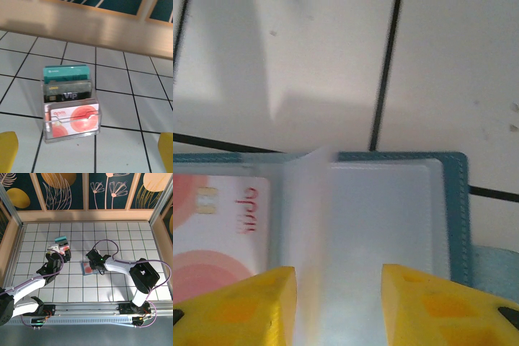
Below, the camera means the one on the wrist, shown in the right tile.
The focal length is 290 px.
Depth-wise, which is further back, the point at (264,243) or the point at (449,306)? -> the point at (264,243)
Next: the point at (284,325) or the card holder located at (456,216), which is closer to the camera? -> the point at (284,325)
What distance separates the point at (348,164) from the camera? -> 12.7 cm
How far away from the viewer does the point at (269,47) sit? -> 13.3 cm
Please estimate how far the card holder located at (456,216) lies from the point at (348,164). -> 5.3 cm
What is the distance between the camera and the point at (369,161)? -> 12.9 cm
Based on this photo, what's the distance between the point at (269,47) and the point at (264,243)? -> 9.0 cm
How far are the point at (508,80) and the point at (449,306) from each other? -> 11.3 cm
